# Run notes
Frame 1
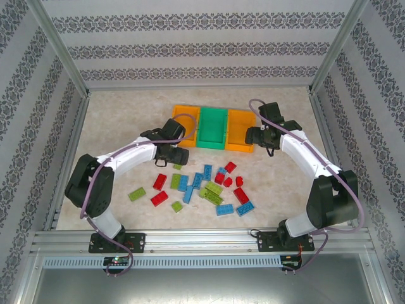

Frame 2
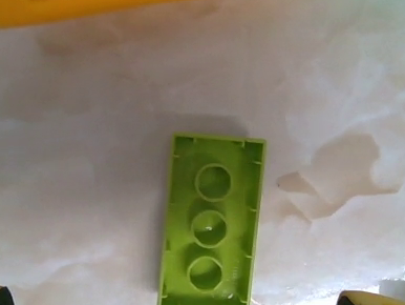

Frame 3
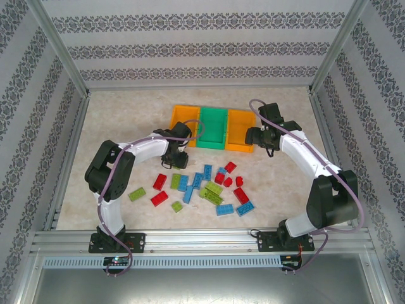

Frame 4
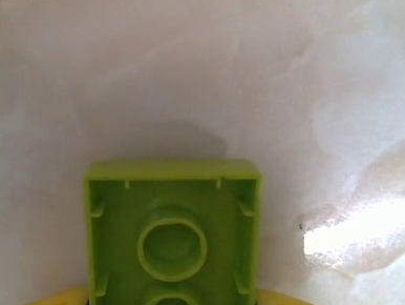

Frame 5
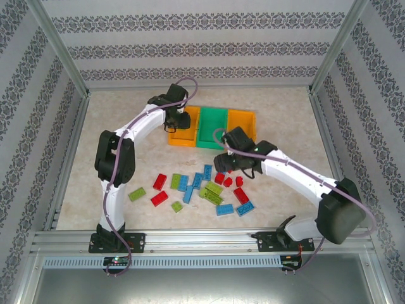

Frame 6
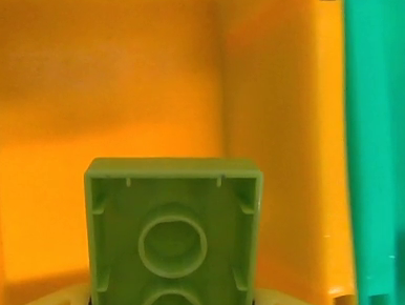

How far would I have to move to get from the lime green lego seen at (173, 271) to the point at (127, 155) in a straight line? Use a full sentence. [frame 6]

The 3D distance between the lime green lego seen at (173, 271) and the point at (127, 155) comes to 103 mm.

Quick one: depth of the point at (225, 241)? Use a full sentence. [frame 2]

The z-distance from the camera to the point at (225, 241) is 151 mm.

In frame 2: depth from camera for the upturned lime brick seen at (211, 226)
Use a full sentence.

The depth of the upturned lime brick seen at (211, 226) is 150 mm.

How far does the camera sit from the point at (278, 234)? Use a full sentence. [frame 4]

The camera is separated from the point at (278, 234) by 92 mm.

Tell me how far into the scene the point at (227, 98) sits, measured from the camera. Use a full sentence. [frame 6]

Seen from the camera, the point at (227, 98) lies at a depth of 184 mm.

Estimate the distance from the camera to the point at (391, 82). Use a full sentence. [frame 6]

The camera is separated from the point at (391, 82) by 210 mm.

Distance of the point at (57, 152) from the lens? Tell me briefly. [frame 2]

The depth of the point at (57, 152) is 145 mm.

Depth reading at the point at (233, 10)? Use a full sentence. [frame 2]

Along the camera's viewing axis, the point at (233, 10) is 148 mm out.

